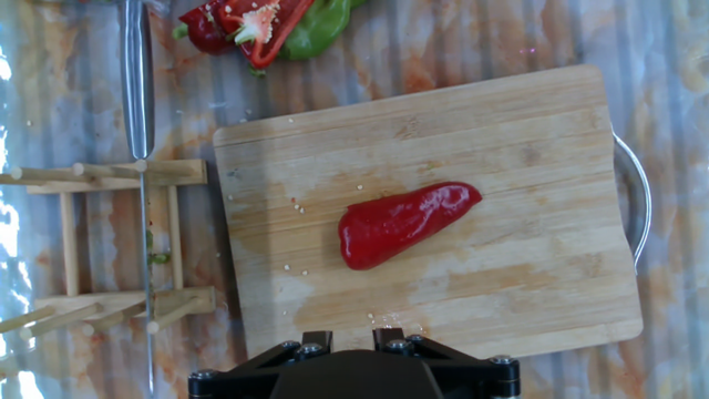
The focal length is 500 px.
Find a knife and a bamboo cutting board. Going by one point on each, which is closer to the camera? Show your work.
Knife: pixel (137, 77), depth ≈ 36.3 cm
Bamboo cutting board: pixel (510, 132), depth ≈ 42.8 cm
Depths: 36.3 < 42.8
Closer: knife
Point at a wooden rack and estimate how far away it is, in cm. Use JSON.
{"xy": [111, 244], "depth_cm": 45.8}
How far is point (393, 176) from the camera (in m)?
0.43
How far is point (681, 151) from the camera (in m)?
0.44
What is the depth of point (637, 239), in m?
0.44
